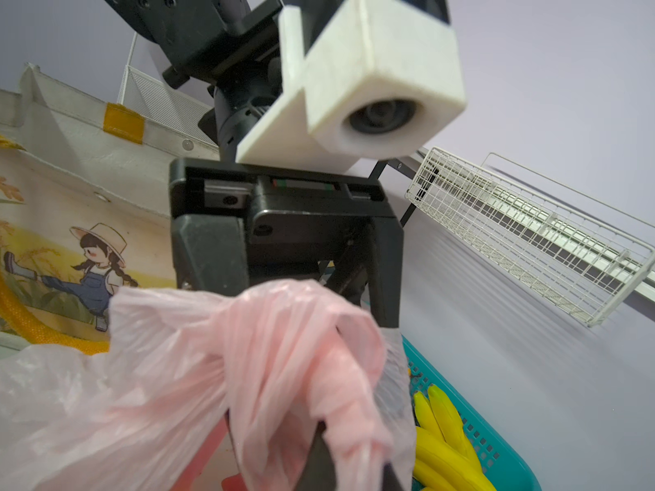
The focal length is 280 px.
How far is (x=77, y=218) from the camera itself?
26.6 cm

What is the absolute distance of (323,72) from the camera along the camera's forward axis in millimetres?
61

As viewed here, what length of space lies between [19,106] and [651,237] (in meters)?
0.705

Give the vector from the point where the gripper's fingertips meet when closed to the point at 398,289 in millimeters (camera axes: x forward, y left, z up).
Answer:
(27, -28, 30)

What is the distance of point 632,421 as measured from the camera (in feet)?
1.072

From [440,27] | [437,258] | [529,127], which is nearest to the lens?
[440,27]

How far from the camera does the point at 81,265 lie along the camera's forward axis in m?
0.287

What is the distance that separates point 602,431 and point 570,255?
217mm

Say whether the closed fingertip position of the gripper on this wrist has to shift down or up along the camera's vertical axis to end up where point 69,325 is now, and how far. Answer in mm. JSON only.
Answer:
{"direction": "down", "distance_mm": 34}

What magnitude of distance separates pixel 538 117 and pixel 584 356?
0.350 metres

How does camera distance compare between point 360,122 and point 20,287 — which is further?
point 20,287

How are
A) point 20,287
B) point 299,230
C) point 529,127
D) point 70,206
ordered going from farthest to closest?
1. point 529,127
2. point 20,287
3. point 70,206
4. point 299,230

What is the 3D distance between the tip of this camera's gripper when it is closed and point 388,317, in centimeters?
3.6

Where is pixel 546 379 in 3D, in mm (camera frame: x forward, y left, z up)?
(395, -326, -186)

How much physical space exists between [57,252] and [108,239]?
0.162 feet

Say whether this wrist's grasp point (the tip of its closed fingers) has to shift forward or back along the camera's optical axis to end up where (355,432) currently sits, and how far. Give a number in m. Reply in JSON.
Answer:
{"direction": "back", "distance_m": 0.040}

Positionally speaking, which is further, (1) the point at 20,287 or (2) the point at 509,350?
(2) the point at 509,350

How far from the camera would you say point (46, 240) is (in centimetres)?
27.4

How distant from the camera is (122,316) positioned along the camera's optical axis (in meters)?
0.077

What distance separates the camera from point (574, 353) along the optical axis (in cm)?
37.5

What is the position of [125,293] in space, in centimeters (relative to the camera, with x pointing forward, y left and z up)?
(7.7, 5.3, -1.2)

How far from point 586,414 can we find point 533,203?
0.932 ft

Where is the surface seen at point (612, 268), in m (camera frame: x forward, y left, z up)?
(0.335, -0.369, -0.028)

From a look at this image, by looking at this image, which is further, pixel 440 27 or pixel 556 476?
pixel 556 476

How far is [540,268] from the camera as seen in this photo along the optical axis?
41.0 centimetres

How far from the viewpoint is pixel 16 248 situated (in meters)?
0.275

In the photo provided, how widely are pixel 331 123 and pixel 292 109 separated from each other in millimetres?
23
